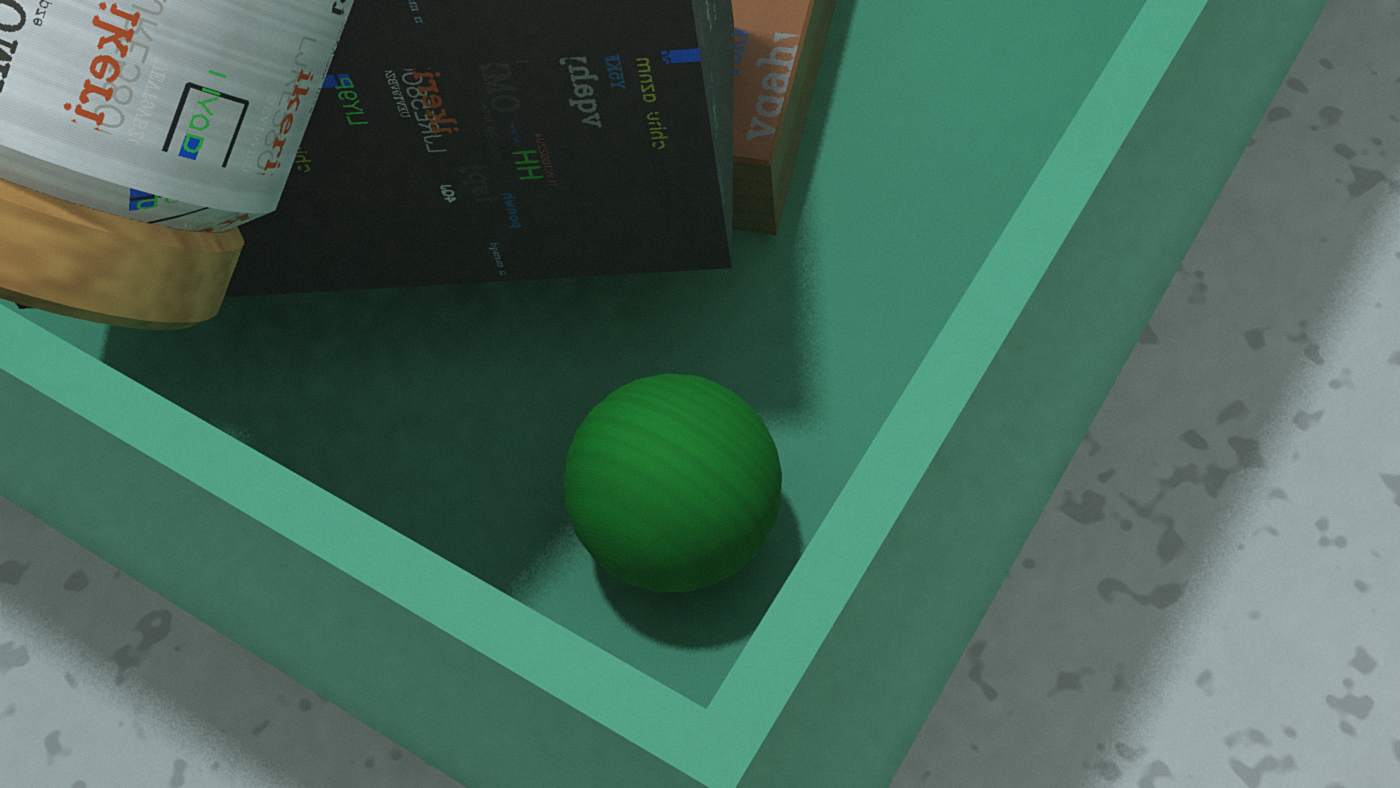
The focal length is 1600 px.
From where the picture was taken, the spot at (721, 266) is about 30 cm away.
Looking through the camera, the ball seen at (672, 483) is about 27 cm away.
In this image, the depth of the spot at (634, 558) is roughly 28 cm.
